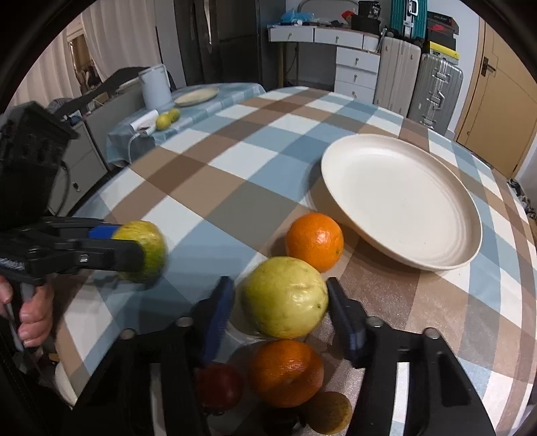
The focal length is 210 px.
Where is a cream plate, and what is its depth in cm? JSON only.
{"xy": [200, 96], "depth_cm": 72.6}
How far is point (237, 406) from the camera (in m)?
0.098
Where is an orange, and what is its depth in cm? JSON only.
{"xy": [314, 239], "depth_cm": 13.3}
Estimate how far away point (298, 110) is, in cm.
36.3
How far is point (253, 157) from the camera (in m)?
0.254
